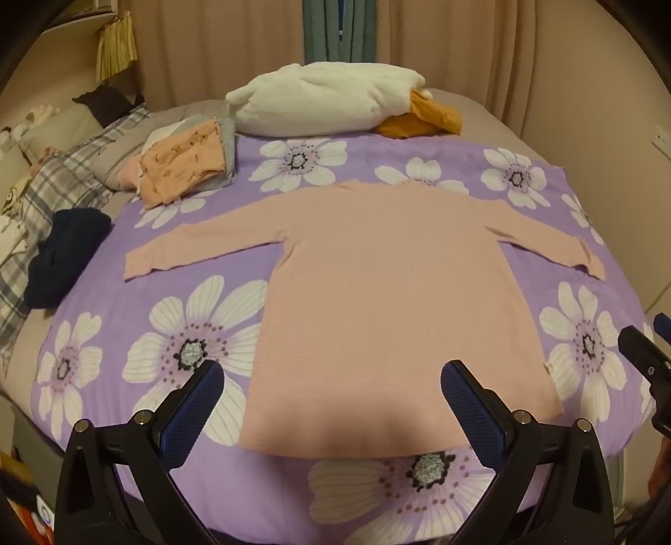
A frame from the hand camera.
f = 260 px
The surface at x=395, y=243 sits 39.8 cm from the camera.
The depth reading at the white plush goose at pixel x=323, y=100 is 48.7 cm.
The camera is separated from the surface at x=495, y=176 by 54.5 cm.
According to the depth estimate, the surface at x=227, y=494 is 18.4 cm from the camera.
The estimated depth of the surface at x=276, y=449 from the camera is 21.8 cm.
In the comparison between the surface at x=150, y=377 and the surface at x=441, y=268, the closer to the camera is the surface at x=150, y=377.
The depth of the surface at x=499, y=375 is 25.3 cm.
